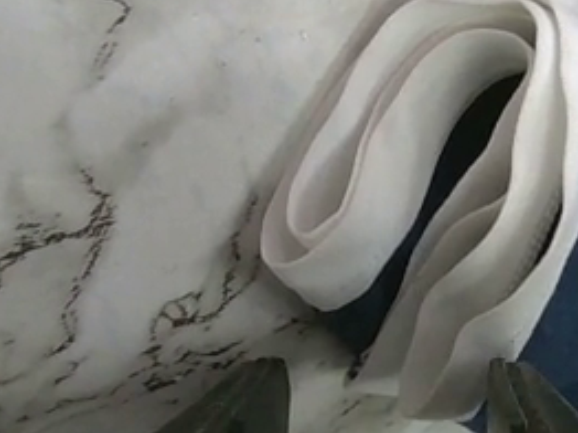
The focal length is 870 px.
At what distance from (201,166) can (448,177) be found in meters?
0.043

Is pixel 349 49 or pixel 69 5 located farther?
pixel 349 49

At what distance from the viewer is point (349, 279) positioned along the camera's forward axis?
0.466 ft

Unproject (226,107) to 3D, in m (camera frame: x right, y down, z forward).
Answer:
(-0.009, -0.016, 0.133)

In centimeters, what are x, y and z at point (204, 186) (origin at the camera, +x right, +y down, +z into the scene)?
(-1.2, -0.4, 13.6)

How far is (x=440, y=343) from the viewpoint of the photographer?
145mm

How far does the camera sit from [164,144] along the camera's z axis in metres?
0.130

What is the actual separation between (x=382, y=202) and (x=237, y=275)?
27mm

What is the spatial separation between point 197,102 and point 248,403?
44 millimetres

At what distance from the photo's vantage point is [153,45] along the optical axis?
0.124m

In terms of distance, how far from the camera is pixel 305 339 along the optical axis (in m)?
0.156

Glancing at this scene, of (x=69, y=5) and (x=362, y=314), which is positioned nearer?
(x=69, y=5)

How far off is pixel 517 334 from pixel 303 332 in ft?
0.126

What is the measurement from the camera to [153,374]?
142 mm

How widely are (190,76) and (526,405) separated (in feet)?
0.217

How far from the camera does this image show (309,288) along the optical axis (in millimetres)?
143

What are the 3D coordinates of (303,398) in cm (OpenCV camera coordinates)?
(0.3, 3.4, 16.1)

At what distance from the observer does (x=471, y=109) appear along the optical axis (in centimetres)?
14.7

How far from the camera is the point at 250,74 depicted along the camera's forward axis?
13.3cm

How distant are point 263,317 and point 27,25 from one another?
6.0 centimetres
